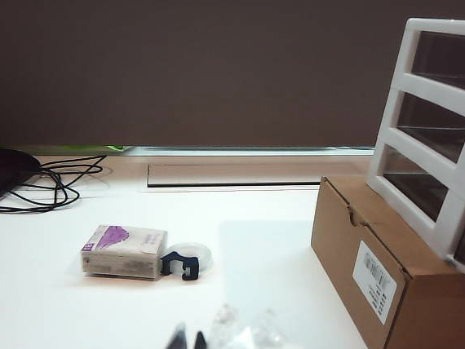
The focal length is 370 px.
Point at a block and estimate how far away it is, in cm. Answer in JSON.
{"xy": [123, 252], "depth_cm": 37.6}
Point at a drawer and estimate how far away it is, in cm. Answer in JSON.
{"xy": [440, 139], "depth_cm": 31.4}
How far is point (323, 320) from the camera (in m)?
0.343
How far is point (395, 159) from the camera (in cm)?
36.0
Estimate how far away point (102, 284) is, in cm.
37.6
